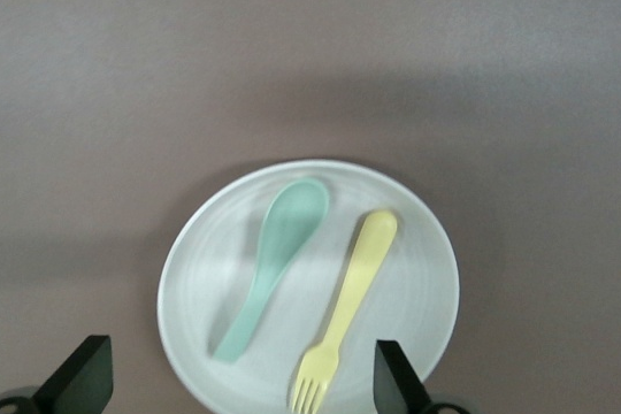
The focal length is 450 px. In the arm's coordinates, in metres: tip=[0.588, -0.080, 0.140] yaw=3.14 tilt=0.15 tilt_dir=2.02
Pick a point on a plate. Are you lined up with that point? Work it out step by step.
Plate: at (409, 305)
Spot straight below the gripper: (242, 243)
Gap right in the picture: about 0.117 m
Gap up in the picture: about -0.052 m
Picture right, in the arm's axes = (cos(yaw), sin(yaw)) = (cos(3.14), sin(3.14)) = (-1.000, 0.002)
Picture up, in the arm's axes = (-sin(yaw), cos(yaw)) = (-0.002, -1.000)
Move = gap right * picture right + gap up * picture up = 0.117 * (-1.000, 0.002) + (-0.052) * (-0.002, -1.000) = (-0.117, 0.052) m
New position = tip + move = (0.588, -0.080) + (-0.117, 0.052) = (0.471, -0.028) m
Length of the move = sqrt((-0.117)^2 + 0.052^2) = 0.128 m
Lined up (within 0.02 m)? 0.128 >= 0.02, so no
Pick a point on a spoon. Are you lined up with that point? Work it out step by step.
Spoon: at (297, 211)
Spot straight below the gripper: (242, 243)
Gap right in the picture: about 0.035 m
Gap up in the picture: about 0.025 m
Picture right, in the arm's axes = (cos(yaw), sin(yaw)) = (cos(3.14), sin(3.14)) = (-1.000, 0.002)
Picture up, in the arm's axes = (-sin(yaw), cos(yaw)) = (-0.002, -1.000)
Move = gap right * picture right + gap up * picture up = 0.035 * (-1.000, 0.002) + 0.025 * (-0.002, -1.000) = (-0.035, -0.025) m
New position = tip + move = (0.588, -0.080) + (-0.035, -0.025) = (0.553, -0.105) m
Length of the move = sqrt((-0.035)^2 + (-0.025)^2) = 0.043 m
Lined up (within 0.02 m)? 0.043 >= 0.02, so no
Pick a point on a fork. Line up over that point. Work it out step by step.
Fork: at (320, 362)
Spot straight below the gripper: (242, 243)
Gap right in the picture: about 0.052 m
Gap up in the picture: about -0.092 m
Picture right, in the arm's axes = (cos(yaw), sin(yaw)) = (cos(3.14), sin(3.14)) = (-1.000, 0.002)
Picture up, in the arm's axes = (-sin(yaw), cos(yaw)) = (-0.002, -1.000)
Move = gap right * picture right + gap up * picture up = 0.052 * (-1.000, 0.002) + (-0.092) * (-0.002, -1.000) = (-0.052, 0.092) m
New position = tip + move = (0.588, -0.080) + (-0.052, 0.092) = (0.536, 0.012) m
Length of the move = sqrt((-0.052)^2 + 0.092^2) = 0.106 m
Already lined up (within 0.02 m)? 0.106 >= 0.02, so no
